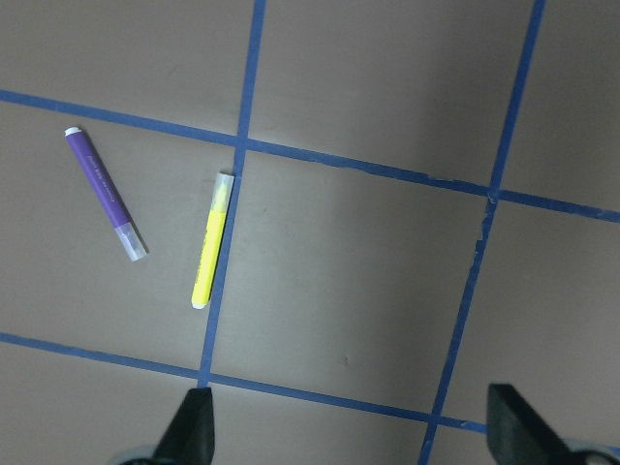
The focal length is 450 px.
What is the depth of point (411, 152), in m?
0.41
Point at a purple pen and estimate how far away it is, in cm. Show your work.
Position in the image: (89, 160)
Edge pixels: (71, 128), (141, 257)
Size in pixels = sqrt((141 - 71)**2 + (257 - 128)**2) = 147 px
Physical size ~ 13.3 cm
Depth = focal length * physical size / size in pixels = 450 * 13.3 / 147 = 40.7 cm
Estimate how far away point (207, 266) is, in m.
0.43
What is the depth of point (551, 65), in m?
0.40
